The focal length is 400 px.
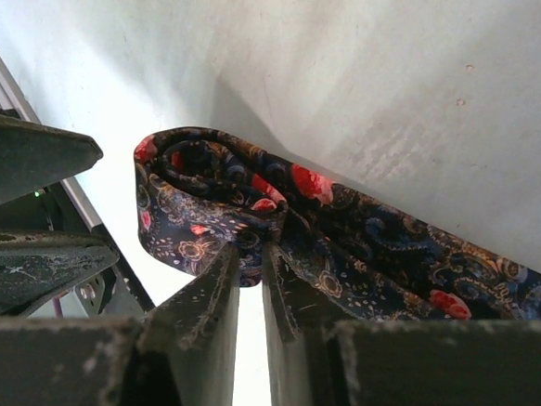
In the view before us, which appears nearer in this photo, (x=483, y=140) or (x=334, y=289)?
(x=483, y=140)

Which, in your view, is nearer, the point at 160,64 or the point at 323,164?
the point at 323,164

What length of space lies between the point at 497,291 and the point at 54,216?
322mm

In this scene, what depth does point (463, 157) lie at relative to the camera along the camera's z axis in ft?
0.342

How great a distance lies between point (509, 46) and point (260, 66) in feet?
0.254

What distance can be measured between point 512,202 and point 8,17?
0.360 m

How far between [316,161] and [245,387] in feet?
0.471

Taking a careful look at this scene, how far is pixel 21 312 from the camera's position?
0.455ft

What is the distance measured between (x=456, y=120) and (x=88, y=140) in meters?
0.142

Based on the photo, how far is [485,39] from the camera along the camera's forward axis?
93 mm

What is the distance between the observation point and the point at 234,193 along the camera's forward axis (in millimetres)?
147

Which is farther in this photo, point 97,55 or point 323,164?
point 97,55

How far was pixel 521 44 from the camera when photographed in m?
0.089

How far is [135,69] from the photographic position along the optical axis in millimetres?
197

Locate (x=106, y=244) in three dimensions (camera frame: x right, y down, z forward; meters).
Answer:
(-0.058, 0.015, 0.138)

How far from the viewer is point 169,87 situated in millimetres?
183

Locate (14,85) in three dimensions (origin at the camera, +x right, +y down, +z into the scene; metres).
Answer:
(-0.233, -0.106, 0.348)

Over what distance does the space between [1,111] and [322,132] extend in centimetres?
36.3

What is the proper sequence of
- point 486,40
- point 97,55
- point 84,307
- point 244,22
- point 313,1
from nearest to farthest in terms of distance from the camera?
point 486,40
point 313,1
point 244,22
point 97,55
point 84,307

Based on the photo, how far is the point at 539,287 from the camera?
9.8 cm

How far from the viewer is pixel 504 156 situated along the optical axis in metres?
0.098

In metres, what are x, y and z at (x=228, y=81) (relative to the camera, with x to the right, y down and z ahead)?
(-0.017, -0.047, 0.154)

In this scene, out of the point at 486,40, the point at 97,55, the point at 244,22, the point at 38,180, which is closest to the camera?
the point at 486,40
